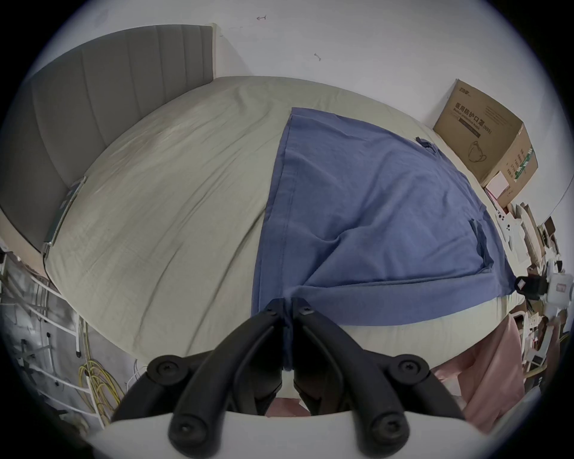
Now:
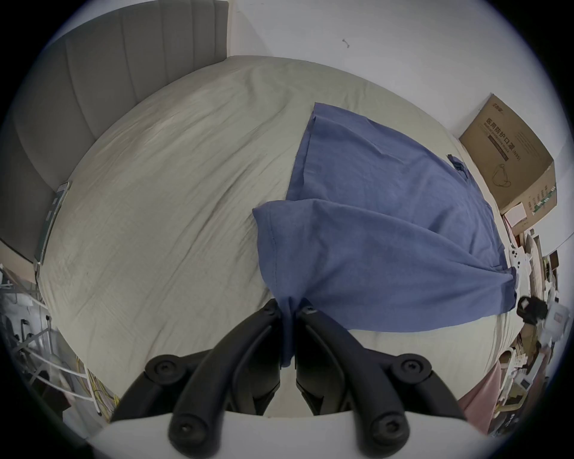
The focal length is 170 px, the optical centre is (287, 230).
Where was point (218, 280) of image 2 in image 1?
[228, 210]
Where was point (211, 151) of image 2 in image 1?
[216, 142]
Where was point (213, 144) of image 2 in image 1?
[217, 138]
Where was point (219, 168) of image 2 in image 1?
[224, 151]
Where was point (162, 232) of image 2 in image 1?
[183, 189]
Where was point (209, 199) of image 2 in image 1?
[219, 167]
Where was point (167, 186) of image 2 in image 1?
[184, 164]
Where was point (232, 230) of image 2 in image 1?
[238, 182]
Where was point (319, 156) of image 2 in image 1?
[296, 140]
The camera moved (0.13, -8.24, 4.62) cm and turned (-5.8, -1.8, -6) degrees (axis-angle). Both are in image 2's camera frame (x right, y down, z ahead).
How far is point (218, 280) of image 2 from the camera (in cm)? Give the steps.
Match in image 1: (228, 210)
Lens distortion: small
Without the rotation = (228, 210) rotated by (5.8, 1.8, 6) degrees = (236, 187)
Disparity in y = 187 - 280 = -93 px
Pixels from centre = 187 - 230 = -43 px
Depth = (focal length * move down - pixels from centre * move ahead) / disparity = (170 * (-8.24) - (-43) * 4.62) / (-93) = (-1400.8 - (-198.66)) / (-93) = -1202.14 / (-93) = 12.9 cm
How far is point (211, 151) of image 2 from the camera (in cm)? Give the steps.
Match in image 1: (216, 142)
Lens distortion: too large to triangulate
Depth ≈ 18.2 cm
